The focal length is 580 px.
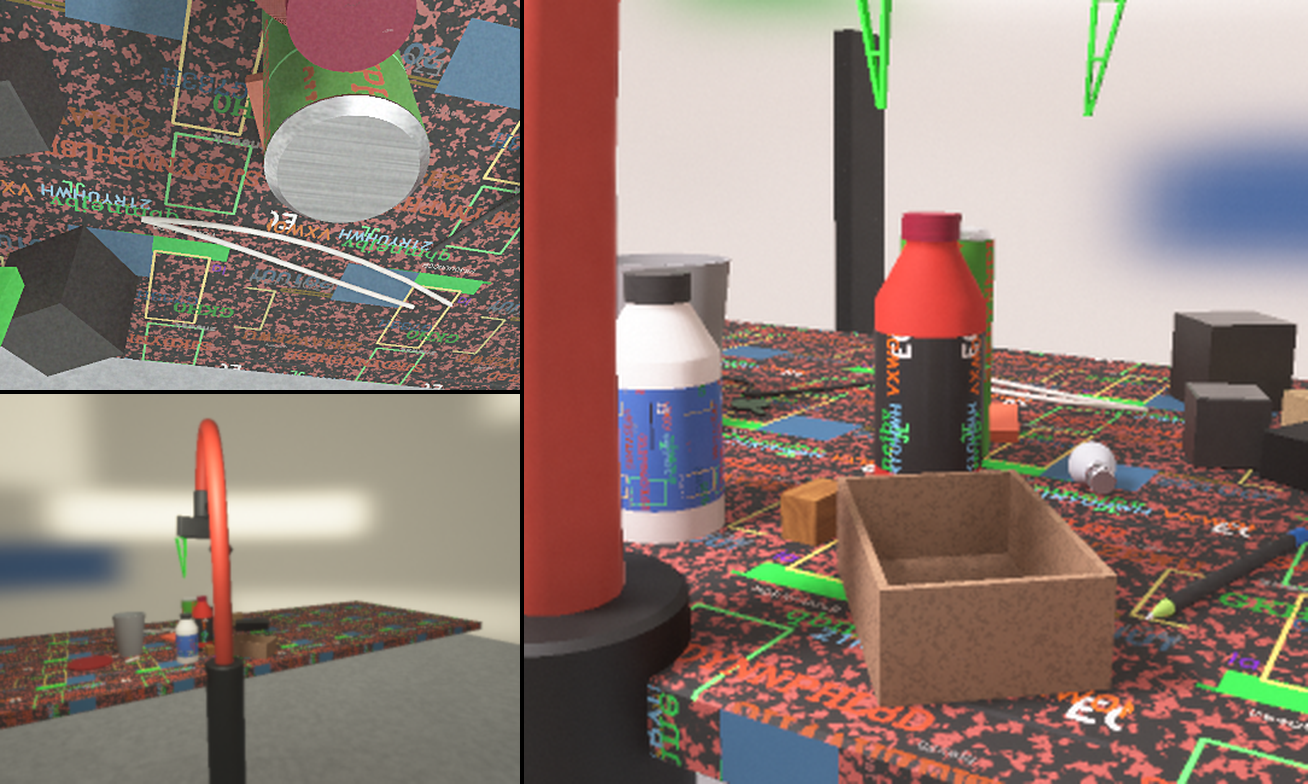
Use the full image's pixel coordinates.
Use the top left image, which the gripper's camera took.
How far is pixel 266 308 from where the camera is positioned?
458 millimetres

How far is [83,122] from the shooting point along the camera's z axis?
1.094ft

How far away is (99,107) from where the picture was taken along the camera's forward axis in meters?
0.326

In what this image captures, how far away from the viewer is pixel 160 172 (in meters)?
0.359

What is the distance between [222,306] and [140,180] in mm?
141

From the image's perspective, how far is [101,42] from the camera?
0.980 ft

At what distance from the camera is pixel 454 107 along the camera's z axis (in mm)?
325

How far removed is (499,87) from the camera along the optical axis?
1.035 feet

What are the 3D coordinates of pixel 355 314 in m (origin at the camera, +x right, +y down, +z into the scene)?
(0.078, 0.097, 0.465)

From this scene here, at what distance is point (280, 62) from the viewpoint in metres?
0.197

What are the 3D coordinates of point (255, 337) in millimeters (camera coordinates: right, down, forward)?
(-4, 120, 487)

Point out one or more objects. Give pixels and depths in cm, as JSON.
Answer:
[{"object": "can", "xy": [338, 133], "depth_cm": 17.0}]

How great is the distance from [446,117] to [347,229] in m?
0.107
